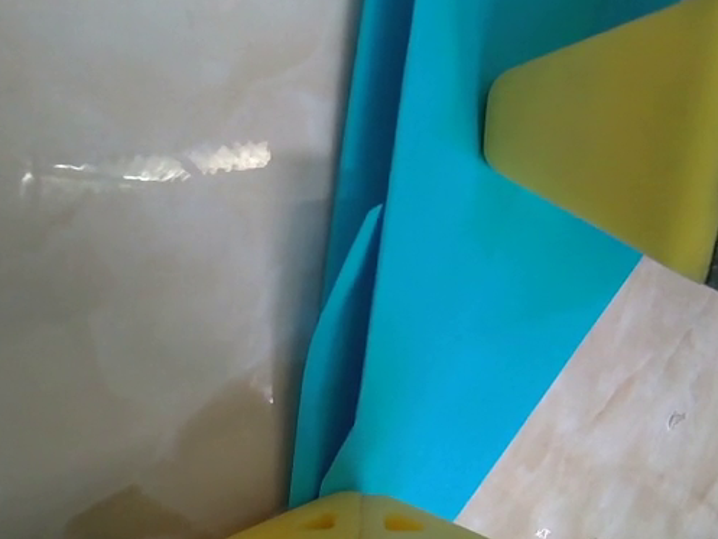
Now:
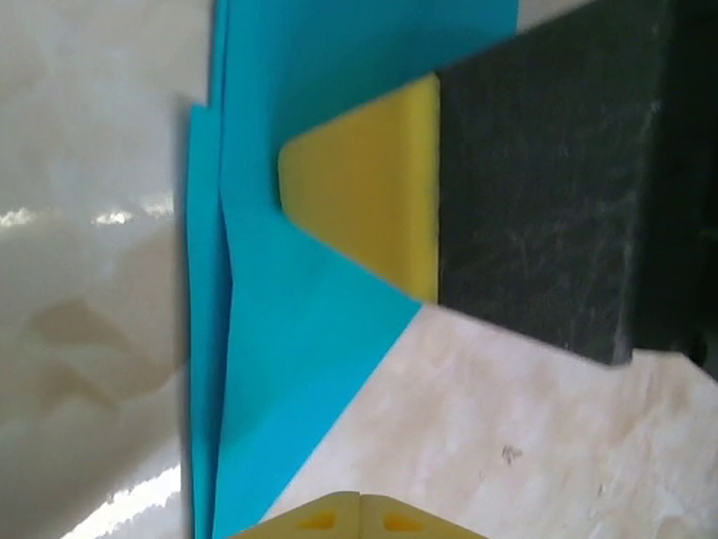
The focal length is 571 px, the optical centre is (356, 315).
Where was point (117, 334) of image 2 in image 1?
[177, 519]
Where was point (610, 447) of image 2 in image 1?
[687, 513]
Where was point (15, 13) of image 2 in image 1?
[48, 128]
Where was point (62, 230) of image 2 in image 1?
[110, 407]
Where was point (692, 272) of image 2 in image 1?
out of view
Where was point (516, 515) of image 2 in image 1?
out of view
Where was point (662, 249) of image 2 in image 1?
out of view
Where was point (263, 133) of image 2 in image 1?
moved
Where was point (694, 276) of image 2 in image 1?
out of view
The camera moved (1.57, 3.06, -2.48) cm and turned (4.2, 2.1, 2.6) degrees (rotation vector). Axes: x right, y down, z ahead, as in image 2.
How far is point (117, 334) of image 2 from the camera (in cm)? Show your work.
Match in image 1: (177, 519)
Lens distortion: small
With the camera's turn undone = (177, 519) rotated by (-4.2, -2.1, -2.6) degrees = (159, 579)
Shift in y = 579 − 334 = 245 px
Pixels from centre = 579 − 315 = 264 px
Depth = (focal length × move down − pixels from centre × move ahead) / shift = (571 × 3.06 − 264 × (-2.48)) / 245 = (1747.26 − (-654.72)) / 245 = 2401.98 / 245 = 9.8 cm
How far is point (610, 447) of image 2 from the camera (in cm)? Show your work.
Match in image 1: (687, 513)
Lens distortion: small
With the camera's turn undone = (687, 513) rotated by (-4.2, -2.1, -2.6) degrees = (678, 541)
Shift in y = 541 − 447 = 94 px
Pixels from centre = 541 − 315 = 226 px
Depth = (focal length × move down − pixels from centre × move ahead) / shift = (571 × 3.06 − 226 × (-2.48)) / 94 = (1747.26 − (-560.48)) / 94 = 2307.74 / 94 = 24.6 cm
